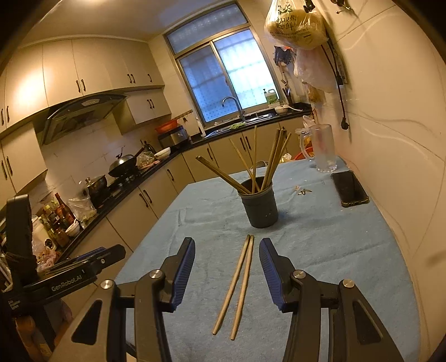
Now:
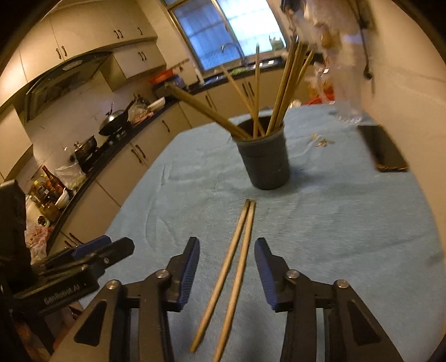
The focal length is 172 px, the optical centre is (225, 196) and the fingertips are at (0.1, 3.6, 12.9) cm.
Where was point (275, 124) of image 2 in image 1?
[267, 183]
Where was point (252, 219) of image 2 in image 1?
[252, 247]
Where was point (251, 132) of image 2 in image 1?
[251, 189]
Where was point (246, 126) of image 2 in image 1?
[247, 184]
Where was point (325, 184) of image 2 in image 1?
[302, 221]
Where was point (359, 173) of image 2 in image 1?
[328, 211]
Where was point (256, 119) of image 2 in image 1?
[253, 180]
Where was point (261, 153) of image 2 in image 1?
[257, 202]
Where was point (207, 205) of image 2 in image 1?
[219, 239]
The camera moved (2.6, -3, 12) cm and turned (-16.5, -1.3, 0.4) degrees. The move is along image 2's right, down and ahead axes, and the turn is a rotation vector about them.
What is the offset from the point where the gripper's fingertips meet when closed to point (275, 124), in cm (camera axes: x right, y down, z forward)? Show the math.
In image 1: (267, 183)
Lens distortion: small
Without the rotation = (267, 183) rotated by (16.5, 1.3, -0.4) degrees = (274, 130)
Parallax in y = 130 - 124 = 6 px, too small to triangulate
Depth ≈ 20.5 cm
Right of the camera ≈ 6.6 cm
Down from the camera ≈ -9.6 cm
Offset = (right, down, depth) - fingertips = (6.6, -9.6, 20.5) - (0.1, 3.6, 12.9) = (6.5, -13.2, 7.6) cm
If I closed now, would that point be between the fingertips? no
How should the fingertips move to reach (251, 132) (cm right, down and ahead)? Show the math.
In image 1: (251, 189)
Lens distortion: small
Without the rotation = (251, 189) rotated by (16.5, 1.3, -0.4) degrees = (256, 137)
Parallax in x = 256 - 251 = 5 px, too small to triangulate
Depth ≈ 26.1 cm
Right of the camera ≈ 4.2 cm
Down from the camera ≈ -10.3 cm
Offset = (right, down, depth) - fingertips = (4.2, -10.3, 26.1) - (0.1, 3.6, 12.9) = (4.1, -13.9, 13.2) cm
If I closed now, would that point be between the fingertips? no
